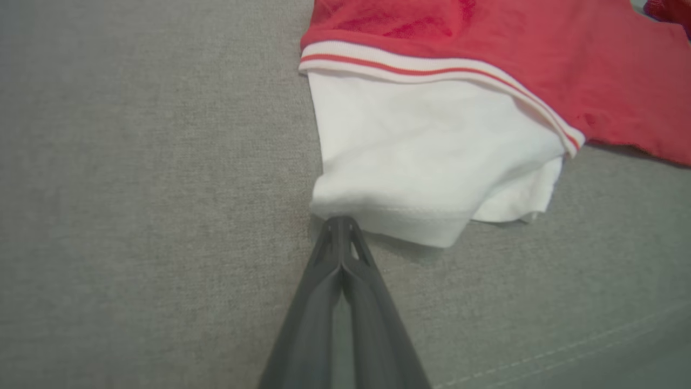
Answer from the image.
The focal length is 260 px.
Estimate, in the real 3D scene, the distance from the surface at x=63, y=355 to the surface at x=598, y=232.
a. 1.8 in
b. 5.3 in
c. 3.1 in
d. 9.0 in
d
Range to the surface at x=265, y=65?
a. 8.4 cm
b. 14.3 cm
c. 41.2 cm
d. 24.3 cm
b
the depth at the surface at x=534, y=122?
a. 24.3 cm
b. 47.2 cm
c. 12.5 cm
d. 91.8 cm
c
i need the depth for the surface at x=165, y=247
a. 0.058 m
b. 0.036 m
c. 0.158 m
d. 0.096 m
d
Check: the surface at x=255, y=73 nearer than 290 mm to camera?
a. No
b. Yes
b
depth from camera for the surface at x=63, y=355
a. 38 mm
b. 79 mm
b
